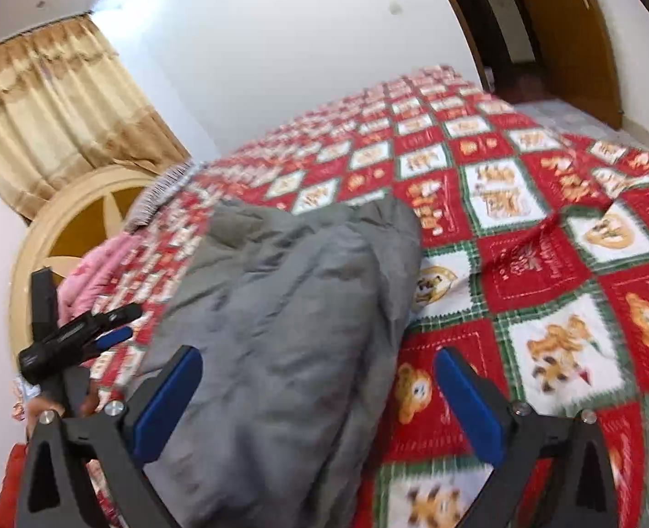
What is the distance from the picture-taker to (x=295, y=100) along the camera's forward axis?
1975mm

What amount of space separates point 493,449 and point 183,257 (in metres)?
0.658

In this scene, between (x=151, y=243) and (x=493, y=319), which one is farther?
(x=151, y=243)

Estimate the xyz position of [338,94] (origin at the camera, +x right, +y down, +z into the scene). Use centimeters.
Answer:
(11.3, -130.7, 188.8)

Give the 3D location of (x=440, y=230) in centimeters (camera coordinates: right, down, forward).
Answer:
(11.6, -3.3, 26.5)

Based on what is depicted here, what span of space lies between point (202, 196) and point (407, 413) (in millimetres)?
999

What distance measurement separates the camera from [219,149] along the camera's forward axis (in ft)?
7.800

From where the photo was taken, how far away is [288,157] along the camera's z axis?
72.5 centimetres

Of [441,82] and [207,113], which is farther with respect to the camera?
[207,113]

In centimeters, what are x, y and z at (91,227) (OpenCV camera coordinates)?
(-135.7, -22.1, 121.9)

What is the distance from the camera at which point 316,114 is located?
1.127m

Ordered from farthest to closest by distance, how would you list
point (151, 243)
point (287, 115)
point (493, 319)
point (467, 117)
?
point (287, 115)
point (151, 243)
point (467, 117)
point (493, 319)

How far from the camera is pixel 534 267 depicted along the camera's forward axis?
7.09 inches

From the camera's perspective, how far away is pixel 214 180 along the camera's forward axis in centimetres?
106.1

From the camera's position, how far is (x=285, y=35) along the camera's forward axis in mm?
1589

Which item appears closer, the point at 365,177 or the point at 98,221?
the point at 365,177

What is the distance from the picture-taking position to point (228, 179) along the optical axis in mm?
925

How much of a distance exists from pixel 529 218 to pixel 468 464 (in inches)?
8.59

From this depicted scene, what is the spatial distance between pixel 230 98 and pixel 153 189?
3.860 ft

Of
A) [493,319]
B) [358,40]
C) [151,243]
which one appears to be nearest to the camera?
[493,319]

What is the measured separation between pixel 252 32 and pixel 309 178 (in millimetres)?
2001

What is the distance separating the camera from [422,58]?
5.147 feet

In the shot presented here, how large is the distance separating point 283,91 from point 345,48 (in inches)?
23.85
